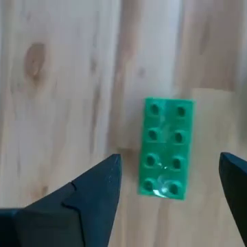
How much is the width of the green block at (165, 157)? No need to be exact. Answer in a sentence.
Answer:
The real width of the green block at (165, 157) is roughly 3 centimeters.
how long is the thing, the green block at (165, 157)
No need to be exact. Answer in a sentence.
Answer:
The actual length of the green block at (165, 157) is close to 6 centimeters.
Checking: how far is the green block at (165, 157) from my camera right now? No need to be exact. Answer in a sentence.
Answer:
The depth of the green block at (165, 157) is 14 centimeters.
Say the depth of the table at (51, 103). No need to be exact. Answer in a sentence.
Answer:
Measured from the camera, the table at (51, 103) is 17 centimeters away.
